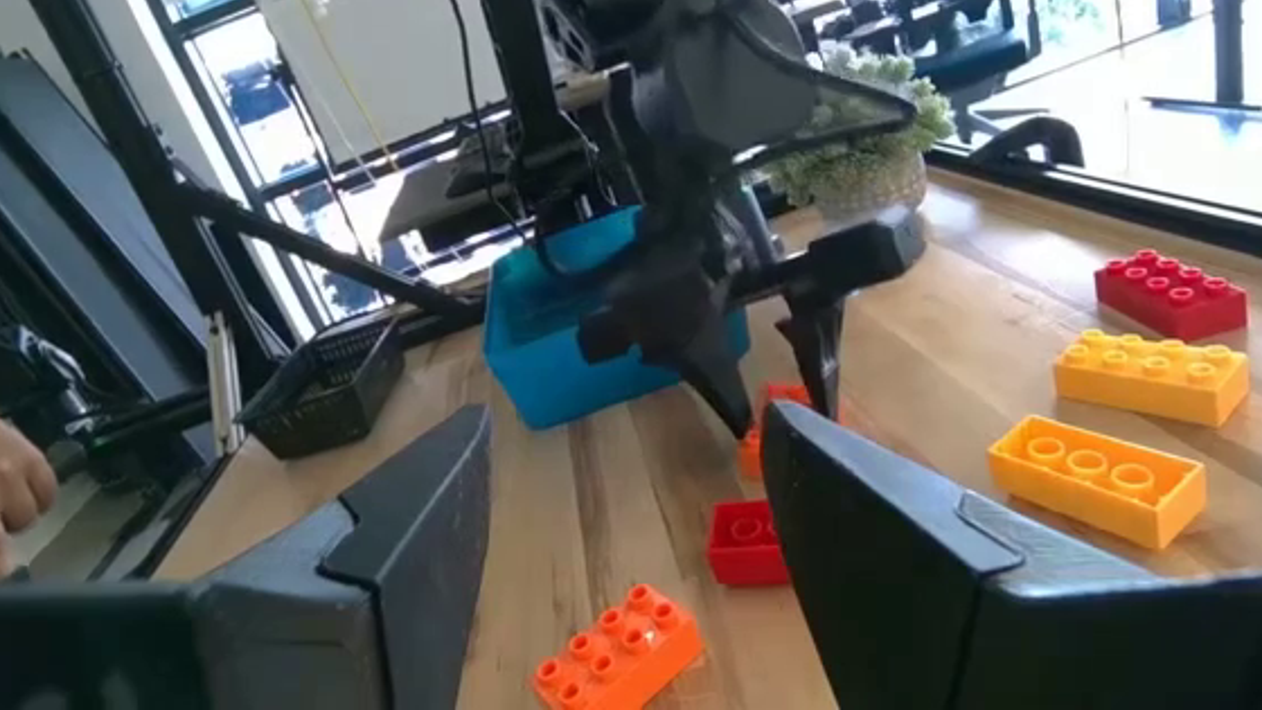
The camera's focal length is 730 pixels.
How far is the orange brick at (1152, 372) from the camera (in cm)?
34.4
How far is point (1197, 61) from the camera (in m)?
3.022
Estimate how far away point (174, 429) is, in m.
0.795
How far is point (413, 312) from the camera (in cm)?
78.9
